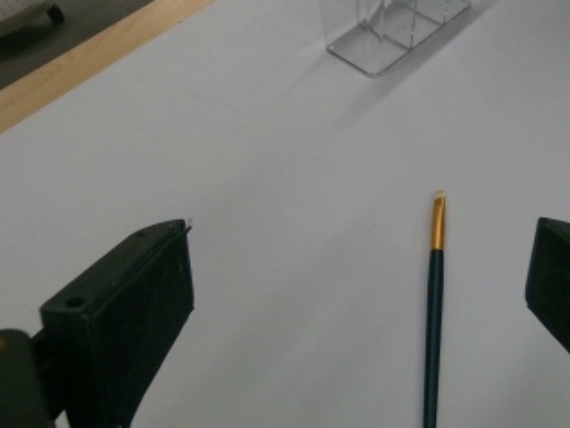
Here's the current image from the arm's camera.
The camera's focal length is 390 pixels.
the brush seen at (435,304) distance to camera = 197 mm
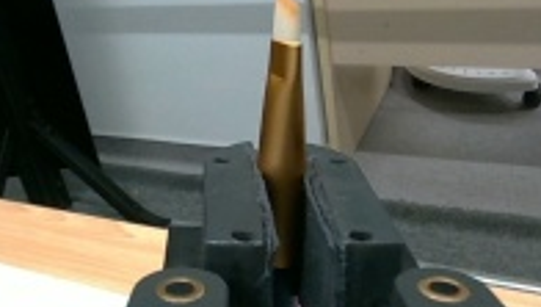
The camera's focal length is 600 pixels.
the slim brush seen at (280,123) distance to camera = 101 mm
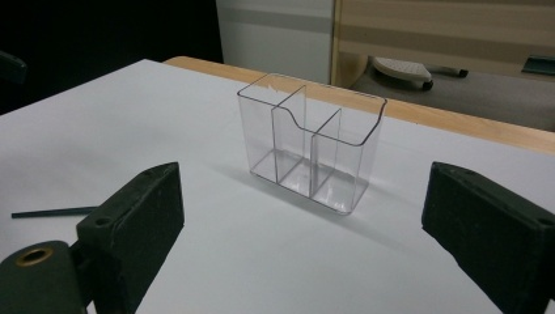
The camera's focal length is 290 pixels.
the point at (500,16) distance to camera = 1067 mm
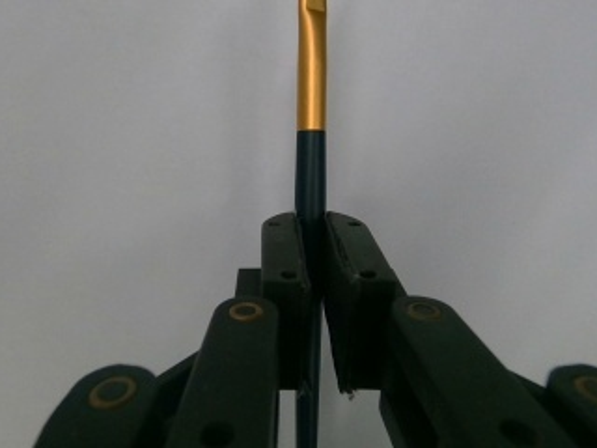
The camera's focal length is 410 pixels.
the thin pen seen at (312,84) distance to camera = 90 mm
